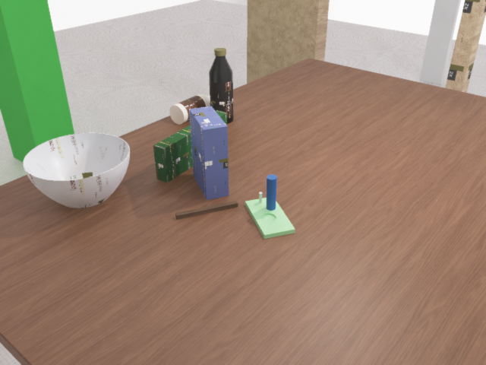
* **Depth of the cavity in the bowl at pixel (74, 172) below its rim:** 8.9 cm
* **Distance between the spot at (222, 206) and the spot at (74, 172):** 33.9 cm
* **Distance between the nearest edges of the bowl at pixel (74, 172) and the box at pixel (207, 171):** 12.7 cm
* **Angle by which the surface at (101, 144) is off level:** 73°
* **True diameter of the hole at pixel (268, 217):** 2.9 cm
